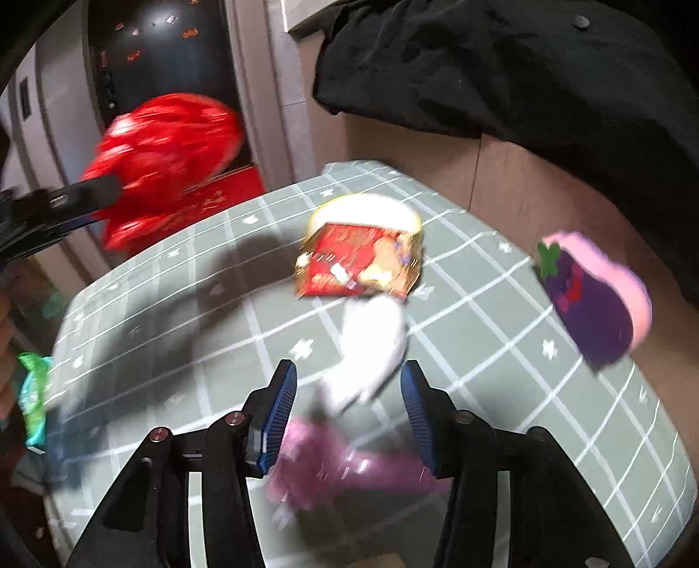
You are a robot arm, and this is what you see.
As seen in the photo, which lies farther from the camera: the spot at (276,172) or the spot at (227,309)?
Answer:
The spot at (276,172).
how far behind the spot at (367,492), depth-wise, is the spot at (139,329)? Roughly is fine.
Answer:
Approx. 9 centimetres.
Depth reading at the spot at (147,455)? Roughly is fine.
Answer:
Approx. 5 centimetres.
What's the distance from my viewpoint to the spot at (515,141)? Roughly is fine.
Answer:
Approx. 17 centimetres.
Next, the distance between the spot at (276,172) and the spot at (147,455). Roughly is fine.
Answer:
Approx. 69 centimetres.
i need the depth for the spot at (500,303)
Roughly is fine.
Answer:
Approx. 18 centimetres.
Next, the distance between the spot at (367,492) and the spot at (515,141). Roughly is fine.
Answer:
Approx. 28 centimetres.
